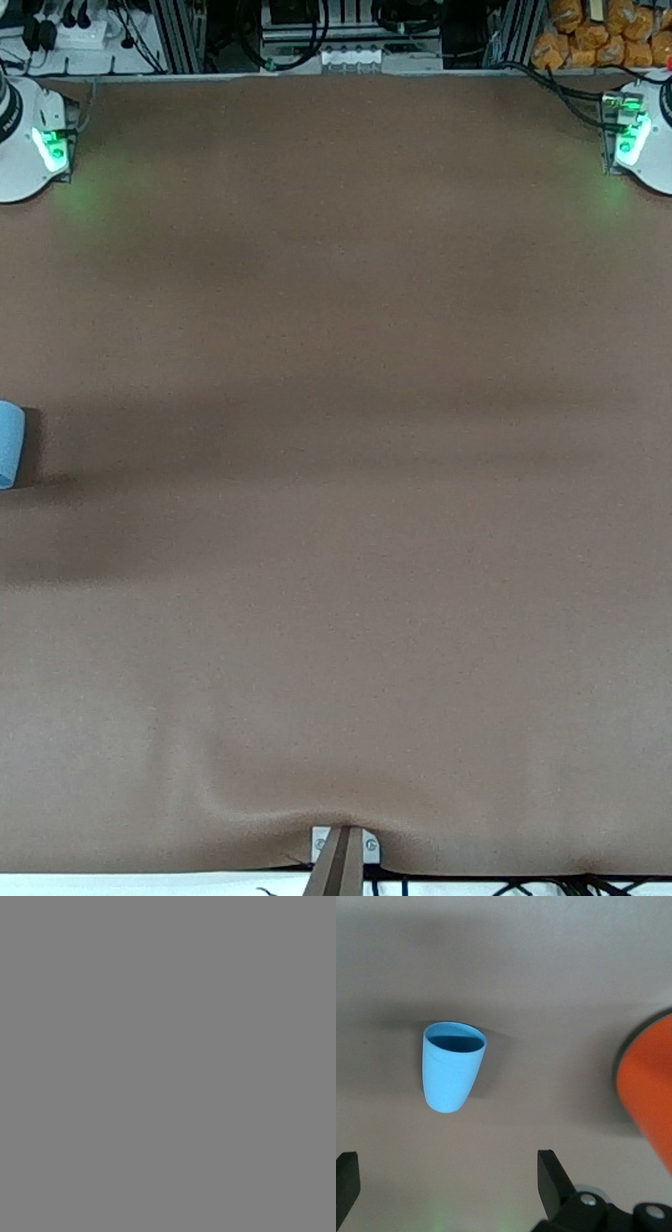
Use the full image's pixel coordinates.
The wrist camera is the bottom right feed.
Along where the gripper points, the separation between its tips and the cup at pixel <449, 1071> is twenty centimetres.
